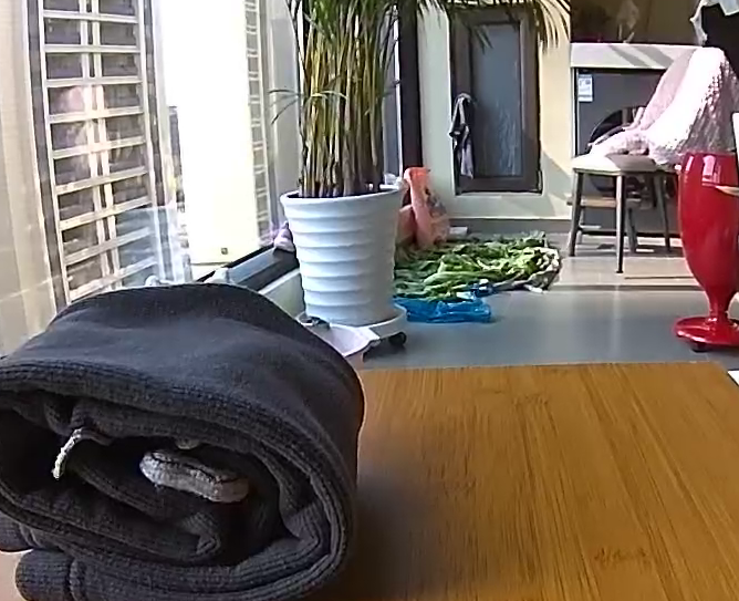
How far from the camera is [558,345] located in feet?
7.179

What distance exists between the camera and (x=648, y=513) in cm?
29.4

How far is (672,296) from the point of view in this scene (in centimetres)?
262.1

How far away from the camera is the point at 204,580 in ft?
0.810

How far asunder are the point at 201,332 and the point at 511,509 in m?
0.135

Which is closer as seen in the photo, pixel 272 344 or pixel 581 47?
pixel 272 344

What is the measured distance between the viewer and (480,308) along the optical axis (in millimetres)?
2486

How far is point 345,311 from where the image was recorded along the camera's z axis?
6.920 ft

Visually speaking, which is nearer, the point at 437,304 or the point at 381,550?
the point at 381,550

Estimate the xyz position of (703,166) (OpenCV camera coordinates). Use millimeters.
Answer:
(829, -360, 1962)

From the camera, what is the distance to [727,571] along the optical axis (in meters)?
0.248

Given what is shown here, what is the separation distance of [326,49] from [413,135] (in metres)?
1.846

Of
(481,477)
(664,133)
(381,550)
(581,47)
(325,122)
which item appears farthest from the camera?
(581,47)

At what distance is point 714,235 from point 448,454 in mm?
1811

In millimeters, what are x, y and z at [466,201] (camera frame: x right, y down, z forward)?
(450, -471, 3895)

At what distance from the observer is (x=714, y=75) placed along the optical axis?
2.855 meters

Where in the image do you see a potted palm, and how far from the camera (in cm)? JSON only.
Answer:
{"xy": [351, 235], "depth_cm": 205.6}

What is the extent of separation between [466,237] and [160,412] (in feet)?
10.935
